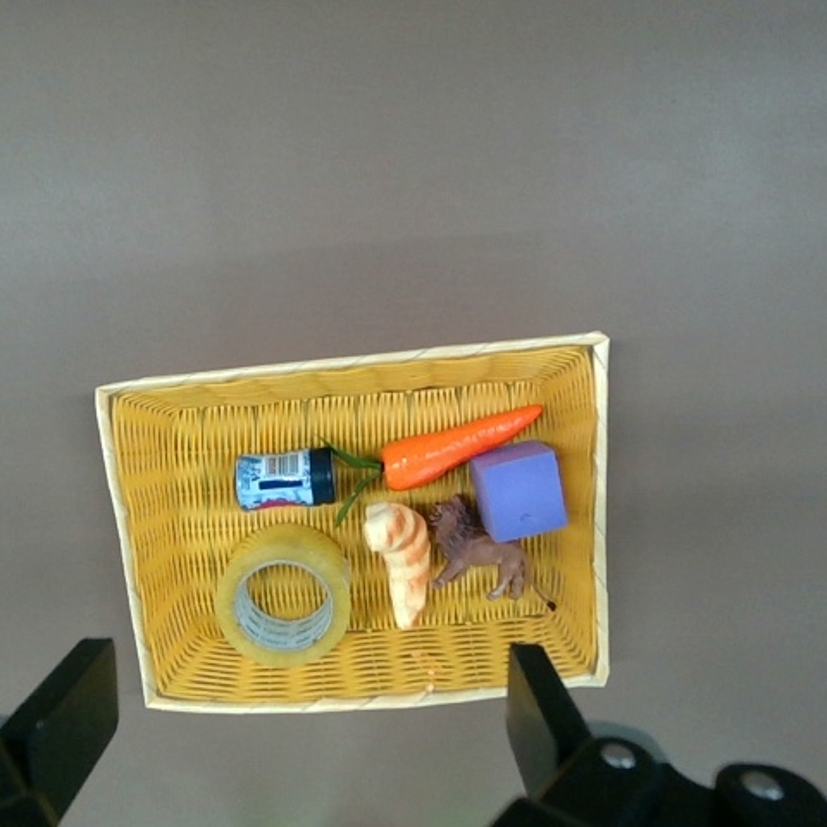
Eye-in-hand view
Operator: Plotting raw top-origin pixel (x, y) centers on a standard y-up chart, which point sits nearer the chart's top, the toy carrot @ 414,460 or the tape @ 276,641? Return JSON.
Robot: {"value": "the tape"}
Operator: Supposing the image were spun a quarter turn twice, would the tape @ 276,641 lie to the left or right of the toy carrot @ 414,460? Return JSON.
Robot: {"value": "right"}
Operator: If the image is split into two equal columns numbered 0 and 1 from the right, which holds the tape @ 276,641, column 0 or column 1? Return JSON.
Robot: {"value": "column 1"}
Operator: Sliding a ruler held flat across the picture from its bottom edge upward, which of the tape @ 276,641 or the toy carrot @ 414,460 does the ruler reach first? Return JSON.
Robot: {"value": "the tape"}
